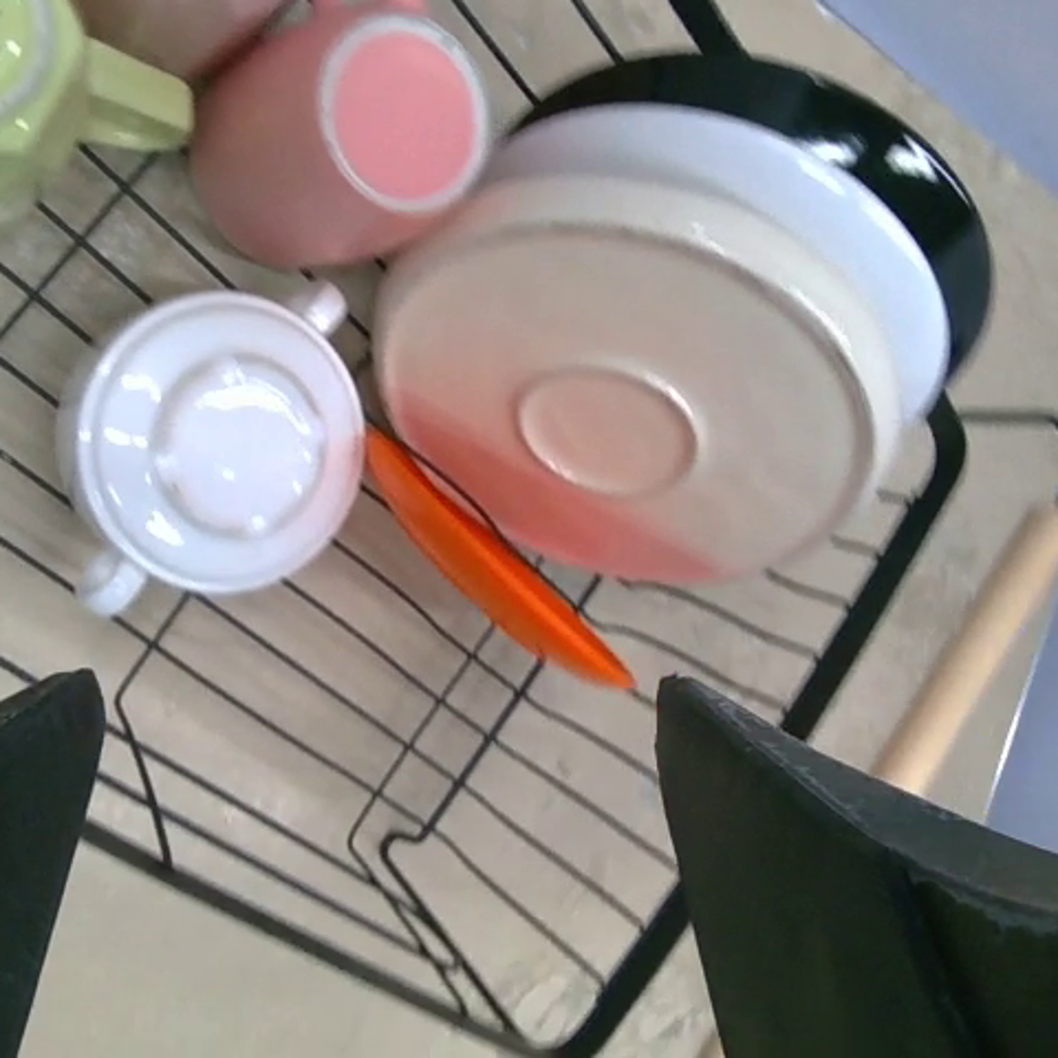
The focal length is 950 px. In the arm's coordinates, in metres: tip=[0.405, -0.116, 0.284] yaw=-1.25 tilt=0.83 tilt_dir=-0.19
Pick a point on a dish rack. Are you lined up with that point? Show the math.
Dish rack: pixel (466, 816)
Going straight down, the gripper lands at: (117, 531)
Offset right in the picture: about 0.188 m
Offset up in the picture: about -0.170 m
Picture right, in the arm's axes = (cos(yaw), sin(yaw)) = (cos(-1.25), sin(-1.25)) = (0.315, -0.949)
Picture up, in the arm's axes = (-sin(yaw), cos(yaw)) = (0.949, 0.315)
Move = offset right * picture right + offset up * picture up = 0.188 * (0.315, -0.949) + (-0.170) * (0.949, 0.315) = (-0.102, -0.232) m
New position = tip + move = (0.405, -0.116) + (-0.102, -0.232) = (0.303, -0.348) m
Distance to move = sqrt((-0.102)^2 + (-0.232)^2) = 0.253 m
Lined up (within 0.02 m)? 0.253 >= 0.02, so no
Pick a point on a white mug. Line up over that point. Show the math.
White mug: pixel (212, 417)
Going straight down, the gripper lands at: (117, 531)
Offset right in the picture: about 0.031 m
Offset up in the picture: about 0.039 m
Picture right, in the arm's axes = (cos(yaw), sin(yaw)) = (cos(-1.25), sin(-1.25)) = (0.315, -0.949)
Picture up, in the arm's axes = (-sin(yaw), cos(yaw)) = (0.949, 0.315)
Move = offset right * picture right + offset up * picture up = 0.031 * (0.315, -0.949) + 0.039 * (0.949, 0.315) = (0.047, -0.017) m
New position = tip + move = (0.405, -0.116) + (0.047, -0.017) = (0.452, -0.133) m
Distance to move = sqrt(0.047^2 + (-0.017)^2) = 0.050 m
Lined up before the move (within 0.02 m)? 0.050 >= 0.02, so no
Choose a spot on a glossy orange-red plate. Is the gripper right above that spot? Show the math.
Glossy orange-red plate: pixel (523, 605)
Going straight down, the gripper lands at: (117, 531)
Offset right in the picture: about 0.125 m
Offset up in the picture: about -0.025 m
Picture right, in the arm's axes = (cos(yaw), sin(yaw)) = (cos(-1.25), sin(-1.25)) = (0.315, -0.949)
Picture up, in the arm's axes = (-sin(yaw), cos(yaw)) = (0.949, 0.315)
Move = offset right * picture right + offset up * picture up = 0.125 * (0.315, -0.949) + (-0.025) * (0.949, 0.315) = (0.016, -0.127) m
New position = tip + move = (0.405, -0.116) + (0.016, -0.127) = (0.421, -0.243) m
Distance to move = sqrt(0.016^2 + (-0.127)^2) = 0.128 m
Lined up (within 0.02 m)? 0.128 >= 0.02, so no
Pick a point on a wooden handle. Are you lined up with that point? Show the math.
Wooden handle: pixel (1030, 567)
Going straight down, the gripper lands at: (117, 531)
Offset right in the picture: about 0.312 m
Offset up in the picture: about -0.014 m
Picture right, in the arm's axes = (cos(yaw), sin(yaw)) = (cos(-1.25), sin(-1.25)) = (0.315, -0.949)
Picture up, in the arm's axes = (-sin(yaw), cos(yaw)) = (0.949, 0.315)
Move = offset right * picture right + offset up * picture up = 0.312 * (0.315, -0.949) + (-0.014) * (0.949, 0.315) = (0.085, -0.300) m
New position = tip + move = (0.405, -0.116) + (0.085, -0.300) = (0.490, -0.416) m
Distance to move = sqrt(0.085^2 + (-0.300)^2) = 0.312 m
Lined up (within 0.02 m)? 0.312 >= 0.02, so no
